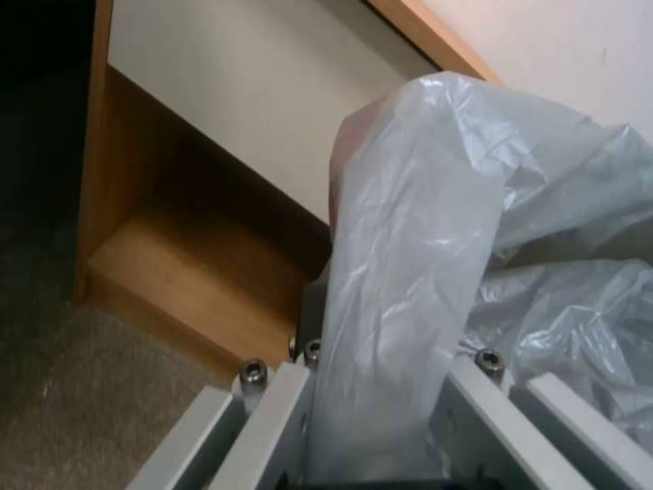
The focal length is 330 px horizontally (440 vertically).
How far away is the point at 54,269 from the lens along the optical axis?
45.5 centimetres

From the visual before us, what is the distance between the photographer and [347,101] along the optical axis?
0.29 m

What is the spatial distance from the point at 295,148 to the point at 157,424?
325mm

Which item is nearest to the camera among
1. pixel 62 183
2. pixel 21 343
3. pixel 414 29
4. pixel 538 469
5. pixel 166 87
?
pixel 538 469

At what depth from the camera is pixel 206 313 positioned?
1.561ft

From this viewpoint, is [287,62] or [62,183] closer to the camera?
[287,62]

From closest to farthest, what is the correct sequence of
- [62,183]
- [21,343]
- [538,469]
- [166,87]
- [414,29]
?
1. [538,469]
2. [414,29]
3. [166,87]
4. [21,343]
5. [62,183]

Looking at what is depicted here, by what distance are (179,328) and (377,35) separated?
37.3 centimetres

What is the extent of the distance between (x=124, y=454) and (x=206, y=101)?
1.067ft

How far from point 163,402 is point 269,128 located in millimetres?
319

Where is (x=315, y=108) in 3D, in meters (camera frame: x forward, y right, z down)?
(0.297, -0.009, -0.095)

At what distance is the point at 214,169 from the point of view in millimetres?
647

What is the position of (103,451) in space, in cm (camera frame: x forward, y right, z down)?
(38.3, -25.9, 17.6)

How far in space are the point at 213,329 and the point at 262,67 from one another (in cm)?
29.1

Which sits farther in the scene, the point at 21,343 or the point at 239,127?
the point at 21,343

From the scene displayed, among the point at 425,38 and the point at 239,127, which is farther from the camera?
the point at 239,127

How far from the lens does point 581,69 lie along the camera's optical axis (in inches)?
17.21

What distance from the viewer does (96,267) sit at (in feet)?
1.40

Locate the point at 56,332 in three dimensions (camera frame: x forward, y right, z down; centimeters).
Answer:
(42.0, -34.5, 7.9)

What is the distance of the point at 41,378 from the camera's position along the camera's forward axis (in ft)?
1.27

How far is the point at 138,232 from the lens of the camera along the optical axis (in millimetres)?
486

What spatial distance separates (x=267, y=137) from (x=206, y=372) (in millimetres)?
304

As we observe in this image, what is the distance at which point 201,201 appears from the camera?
1.927 feet
